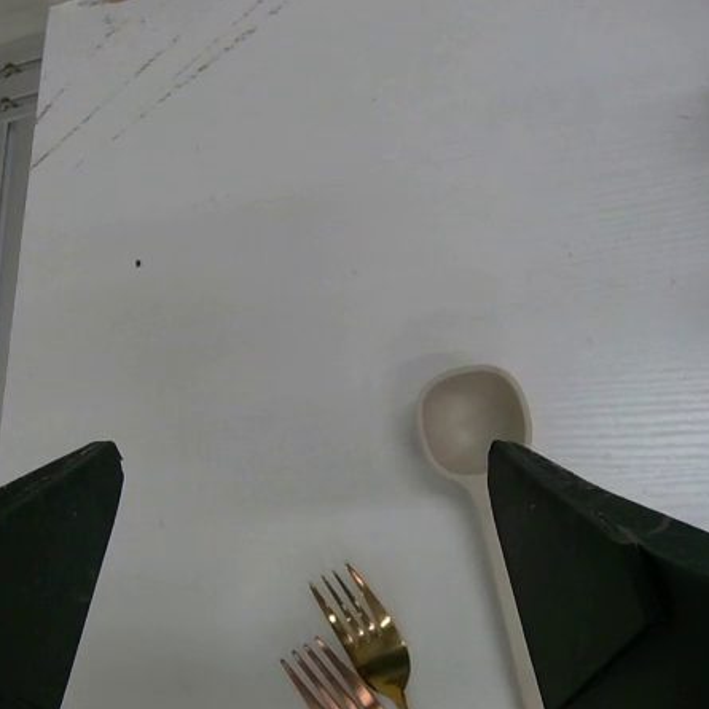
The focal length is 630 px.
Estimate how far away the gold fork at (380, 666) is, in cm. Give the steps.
Actual size ≈ 2.1 cm
Edge pixels: (362, 677), (406, 652)
Apparent size = √((406 - 362)² + (677 - 652)²) = 51 px
Distance = focal length · actual size / apparent size = 630 · 2.1 / 51 = 25.9 cm
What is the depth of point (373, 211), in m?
0.32
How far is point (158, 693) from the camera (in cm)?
28.1
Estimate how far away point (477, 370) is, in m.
0.25
